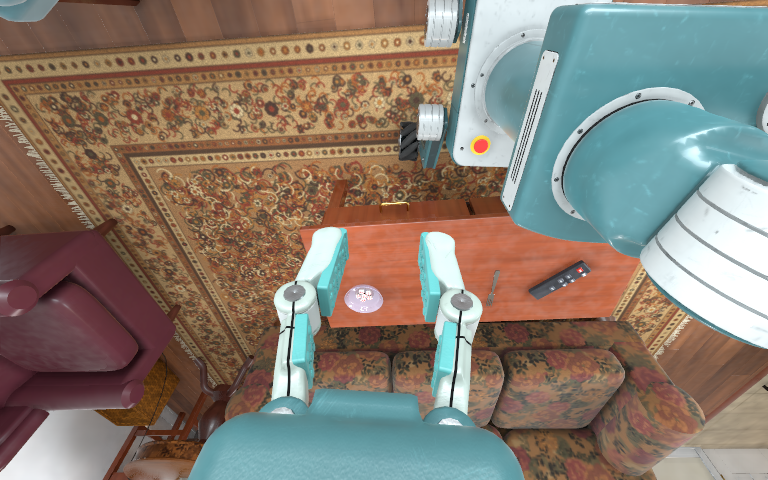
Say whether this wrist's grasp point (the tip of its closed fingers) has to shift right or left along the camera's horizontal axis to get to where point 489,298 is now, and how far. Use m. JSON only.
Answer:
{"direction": "right", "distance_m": 0.389}

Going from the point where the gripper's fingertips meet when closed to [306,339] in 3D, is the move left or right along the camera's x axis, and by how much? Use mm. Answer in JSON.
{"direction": "left", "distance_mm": 20}

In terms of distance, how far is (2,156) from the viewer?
4.228ft

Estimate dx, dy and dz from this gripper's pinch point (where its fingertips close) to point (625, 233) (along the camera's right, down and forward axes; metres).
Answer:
(0.239, -0.015, 0.180)

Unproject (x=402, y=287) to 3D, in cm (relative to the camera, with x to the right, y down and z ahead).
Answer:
(6.7, 17.2, 110.1)

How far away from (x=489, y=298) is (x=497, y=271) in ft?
0.45

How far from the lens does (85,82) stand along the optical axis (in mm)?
1097

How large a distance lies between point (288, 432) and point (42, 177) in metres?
2.00

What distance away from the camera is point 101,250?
4.405ft

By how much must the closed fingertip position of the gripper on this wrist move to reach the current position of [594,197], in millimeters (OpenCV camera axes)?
(221, -53, 198)

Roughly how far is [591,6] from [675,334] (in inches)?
95.15

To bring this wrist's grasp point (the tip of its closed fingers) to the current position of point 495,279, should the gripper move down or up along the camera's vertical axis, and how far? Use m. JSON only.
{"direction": "down", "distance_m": 0.129}

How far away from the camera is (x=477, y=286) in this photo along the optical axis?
108.7cm

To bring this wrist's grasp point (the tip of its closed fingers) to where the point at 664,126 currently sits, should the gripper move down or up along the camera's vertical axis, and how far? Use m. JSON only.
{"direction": "up", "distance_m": 0.110}

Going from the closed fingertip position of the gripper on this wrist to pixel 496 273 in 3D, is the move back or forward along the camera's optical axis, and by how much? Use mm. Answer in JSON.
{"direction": "forward", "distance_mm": 920}

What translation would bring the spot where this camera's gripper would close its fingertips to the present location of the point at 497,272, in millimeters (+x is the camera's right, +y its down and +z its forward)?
(389, 103, 917)

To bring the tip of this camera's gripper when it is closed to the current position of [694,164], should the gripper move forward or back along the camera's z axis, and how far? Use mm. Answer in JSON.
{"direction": "forward", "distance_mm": 132}

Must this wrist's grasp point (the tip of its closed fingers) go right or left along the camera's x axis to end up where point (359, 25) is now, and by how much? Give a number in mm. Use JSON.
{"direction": "left", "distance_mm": 78}

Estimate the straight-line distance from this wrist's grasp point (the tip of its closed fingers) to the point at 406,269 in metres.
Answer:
0.94

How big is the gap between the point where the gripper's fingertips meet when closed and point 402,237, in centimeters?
84.6
